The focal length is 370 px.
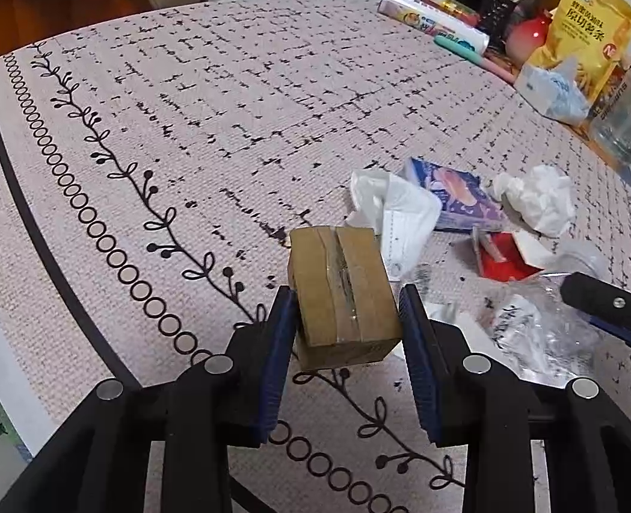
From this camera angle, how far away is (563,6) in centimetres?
48.9

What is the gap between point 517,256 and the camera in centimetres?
22.8

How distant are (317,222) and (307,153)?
0.202 ft

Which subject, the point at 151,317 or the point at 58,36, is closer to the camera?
the point at 151,317

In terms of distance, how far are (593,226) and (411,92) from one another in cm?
25.9

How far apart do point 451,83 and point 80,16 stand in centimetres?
65.3

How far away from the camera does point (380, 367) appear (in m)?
0.17

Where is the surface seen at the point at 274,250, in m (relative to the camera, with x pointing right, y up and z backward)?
(-0.022, 0.003, -0.197)

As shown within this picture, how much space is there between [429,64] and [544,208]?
295mm

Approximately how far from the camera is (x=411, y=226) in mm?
202

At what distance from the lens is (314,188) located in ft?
0.76

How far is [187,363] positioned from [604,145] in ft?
2.43

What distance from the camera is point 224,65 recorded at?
0.29 metres

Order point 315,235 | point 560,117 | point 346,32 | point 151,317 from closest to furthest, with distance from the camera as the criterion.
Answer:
1. point 315,235
2. point 151,317
3. point 346,32
4. point 560,117

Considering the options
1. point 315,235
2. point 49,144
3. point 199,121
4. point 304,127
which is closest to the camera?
point 315,235

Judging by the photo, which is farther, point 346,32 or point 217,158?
point 346,32

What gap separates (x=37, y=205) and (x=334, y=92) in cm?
26.0

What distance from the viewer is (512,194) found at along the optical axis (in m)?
0.27

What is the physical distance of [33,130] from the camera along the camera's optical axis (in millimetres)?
186

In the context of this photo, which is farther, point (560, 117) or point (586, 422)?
point (560, 117)

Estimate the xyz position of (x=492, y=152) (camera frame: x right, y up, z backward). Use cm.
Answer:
(18.2, 10.3, -33.9)

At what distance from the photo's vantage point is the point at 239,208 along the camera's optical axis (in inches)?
8.10

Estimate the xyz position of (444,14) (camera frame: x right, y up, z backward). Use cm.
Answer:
(21.8, 41.0, -50.8)
